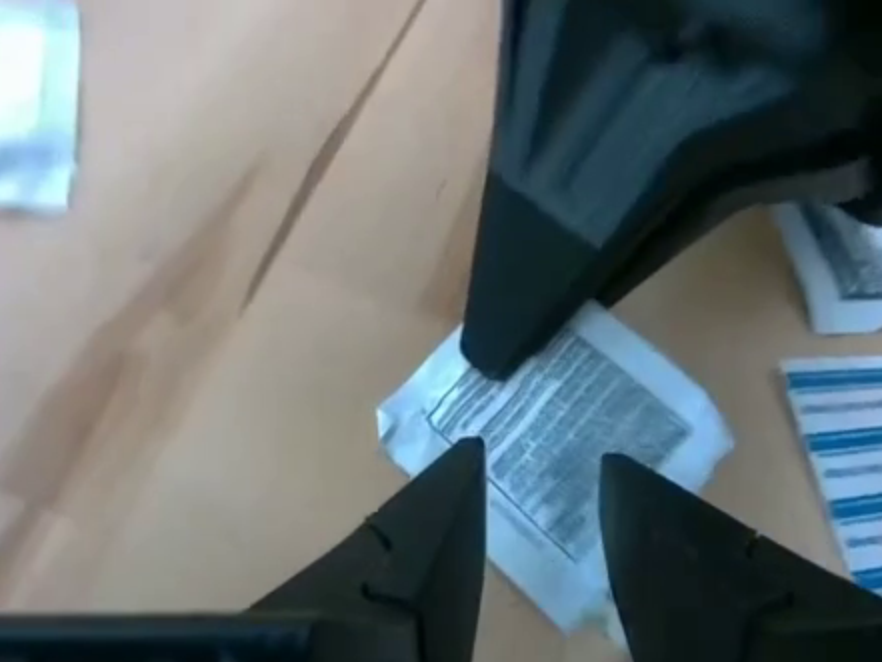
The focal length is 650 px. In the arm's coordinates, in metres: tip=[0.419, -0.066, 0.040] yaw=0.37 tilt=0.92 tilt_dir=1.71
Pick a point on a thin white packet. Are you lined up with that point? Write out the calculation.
Thin white packet: pixel (9, 153)
Going straight down, the gripper lands at: (504, 513)
Gap right in the image ≈ -0.108 m
Gap up in the image ≈ 0.069 m
Image right, in the arm's axes = (cos(yaw), sin(yaw)) = (cos(0.37), sin(0.37)) = (0.932, 0.362)
Image up, in the arm's axes = (-sin(yaw), cos(yaw)) = (-0.362, 0.932)
Move = gap right × image right + gap up × image up = -0.108 × (0.932, 0.362) + 0.069 × (-0.362, 0.932) = (-0.126, 0.025) m
Target = tip + move = (0.419, -0.066) + (-0.126, 0.025) = (0.293, -0.041) m
Length of the move = √((-0.126)² + 0.025²) = 0.128 m
Lined up (within 0.02 m)? 0.128 ≥ 0.02, so no
